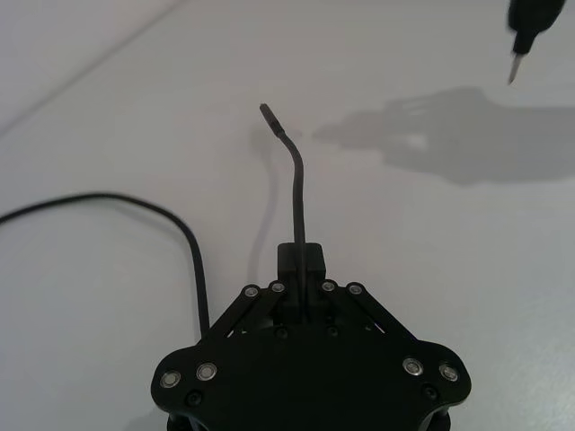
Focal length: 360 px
Prompt: From this vantage point, how far off is the spot at 436,148?
1: 27.0 cm
2: 13.6 cm
Response: 1

Prompt: How far is the spot at 436,148 away from the spot at 473,350?
1: 15.4 cm
2: 10.4 cm
Response: 1

Prompt: Say how much deeper the spot at 355,212 sits than the spot at 473,350.
1: 11.3 cm
2: 6.5 cm
3: 3.7 cm
4: 2.1 cm
Response: 2

Prompt: From where this photo was taken, how far away is the spot at 233,62?
1: 40.8 cm
2: 19.0 cm
Response: 1

Prompt: what is distance of the spot at 424,289 to the camera
1: 19.8 cm
2: 11.2 cm
Response: 1

Prompt: Report the depth value at the spot at 147,288.
1: 44.5 cm
2: 20.7 cm
3: 9.6 cm
Response: 2

Prompt: What's the distance from my viewpoint to the spot at 514,284?
1: 19.4 cm
2: 29.4 cm
Response: 1

